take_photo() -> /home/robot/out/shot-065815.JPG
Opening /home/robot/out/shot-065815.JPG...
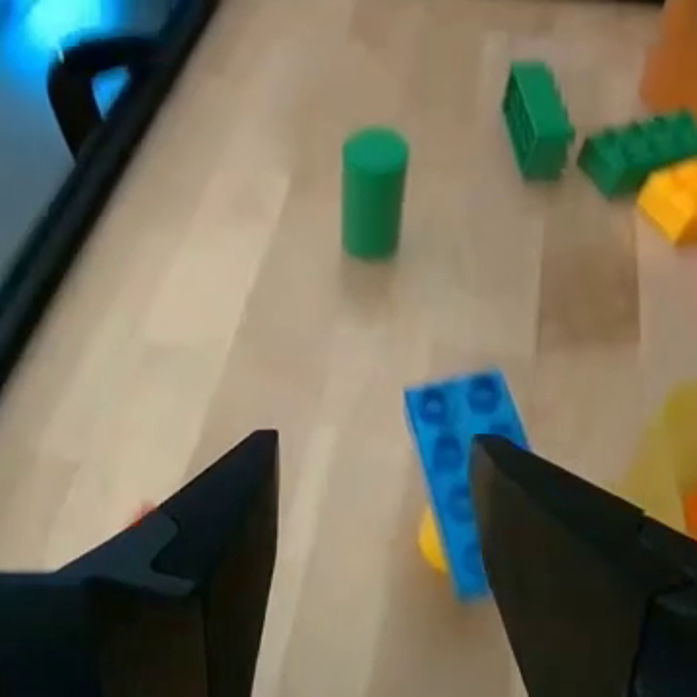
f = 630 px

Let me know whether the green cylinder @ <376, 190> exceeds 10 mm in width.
Yes
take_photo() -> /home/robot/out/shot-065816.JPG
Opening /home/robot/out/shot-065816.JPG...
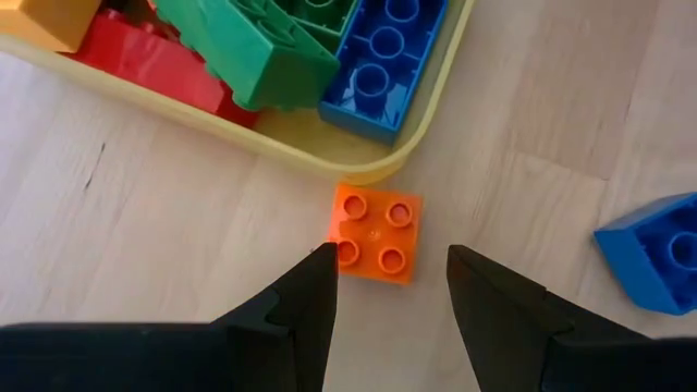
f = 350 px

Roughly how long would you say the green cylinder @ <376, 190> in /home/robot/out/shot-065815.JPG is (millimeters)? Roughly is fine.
67 mm
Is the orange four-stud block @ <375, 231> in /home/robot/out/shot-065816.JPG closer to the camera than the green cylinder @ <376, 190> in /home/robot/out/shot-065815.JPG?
Yes
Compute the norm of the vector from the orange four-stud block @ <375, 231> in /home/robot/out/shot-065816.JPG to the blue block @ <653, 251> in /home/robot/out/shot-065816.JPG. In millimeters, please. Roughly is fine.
100 mm
